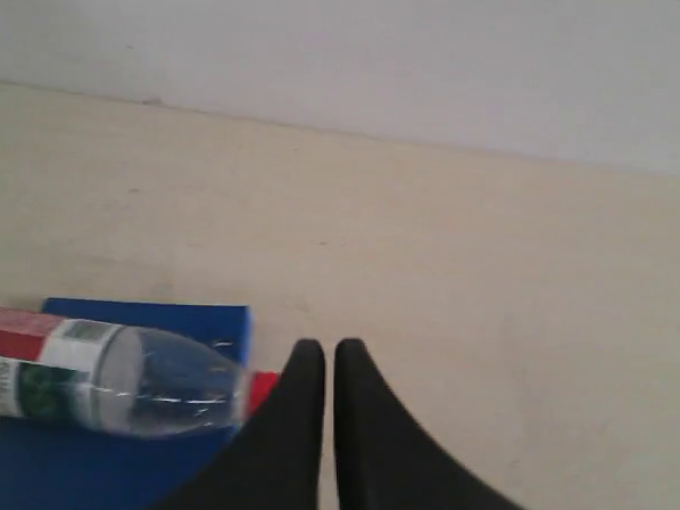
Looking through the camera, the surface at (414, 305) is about 46.2 cm away.
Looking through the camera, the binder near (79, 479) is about 34.0 cm away.
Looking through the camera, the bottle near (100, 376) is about 31.8 cm away.
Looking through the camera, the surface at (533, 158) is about 59.6 cm away.
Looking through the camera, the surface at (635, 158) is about 58.1 cm away.
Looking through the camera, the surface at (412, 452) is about 7.7 cm away.
